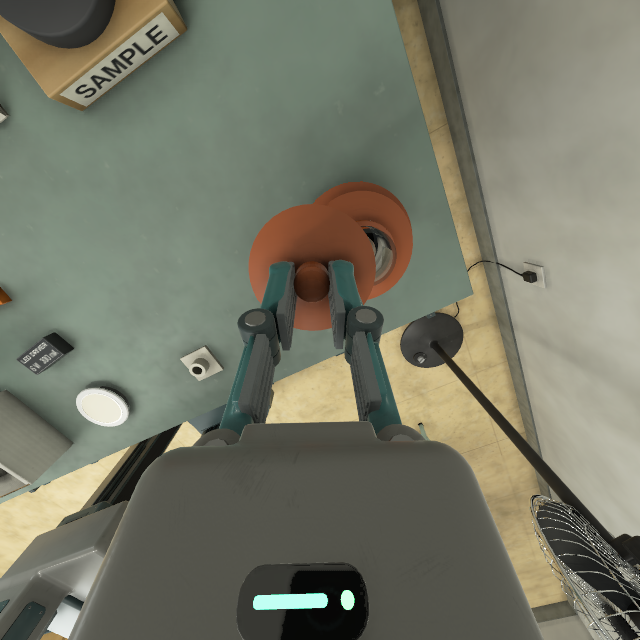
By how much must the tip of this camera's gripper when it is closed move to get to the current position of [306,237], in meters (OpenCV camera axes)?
(-0.003, -0.033, 0.008)

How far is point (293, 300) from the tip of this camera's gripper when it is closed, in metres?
0.01

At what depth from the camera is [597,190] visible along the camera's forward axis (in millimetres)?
585

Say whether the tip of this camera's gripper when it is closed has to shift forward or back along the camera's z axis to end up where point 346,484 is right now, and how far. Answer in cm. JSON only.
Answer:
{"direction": "back", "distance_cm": 8.8}

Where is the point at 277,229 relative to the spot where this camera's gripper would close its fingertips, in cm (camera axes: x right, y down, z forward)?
(-2.0, -3.9, 1.1)

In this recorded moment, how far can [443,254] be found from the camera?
354 mm

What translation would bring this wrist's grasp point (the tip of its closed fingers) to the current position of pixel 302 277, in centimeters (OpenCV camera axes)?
(-0.5, -0.9, -0.3)

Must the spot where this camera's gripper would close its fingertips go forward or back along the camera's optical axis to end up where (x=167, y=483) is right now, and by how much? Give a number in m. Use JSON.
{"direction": "back", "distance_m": 0.087}

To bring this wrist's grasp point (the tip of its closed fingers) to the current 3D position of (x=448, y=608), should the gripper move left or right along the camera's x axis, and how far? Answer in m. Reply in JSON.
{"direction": "right", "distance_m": 0.023}

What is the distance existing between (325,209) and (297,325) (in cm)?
7.5

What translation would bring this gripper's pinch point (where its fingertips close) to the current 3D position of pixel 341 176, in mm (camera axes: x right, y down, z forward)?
(31, -165, 179)

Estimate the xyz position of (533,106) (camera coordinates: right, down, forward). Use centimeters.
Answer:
(53.8, -53.8, 63.8)

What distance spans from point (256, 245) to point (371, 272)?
7.2cm

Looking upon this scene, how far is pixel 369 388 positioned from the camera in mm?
79

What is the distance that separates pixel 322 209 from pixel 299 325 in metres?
0.07

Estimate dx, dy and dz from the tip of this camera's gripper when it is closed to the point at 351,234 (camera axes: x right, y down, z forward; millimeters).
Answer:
(23, -37, 12)

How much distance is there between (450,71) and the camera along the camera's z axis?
83.3cm

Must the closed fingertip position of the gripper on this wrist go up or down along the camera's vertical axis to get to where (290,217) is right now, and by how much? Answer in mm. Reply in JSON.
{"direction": "up", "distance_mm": 45}

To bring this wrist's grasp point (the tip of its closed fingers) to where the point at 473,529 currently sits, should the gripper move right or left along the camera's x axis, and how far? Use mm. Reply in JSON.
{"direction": "right", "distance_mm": 30}

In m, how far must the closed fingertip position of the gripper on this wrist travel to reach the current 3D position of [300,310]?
0.03
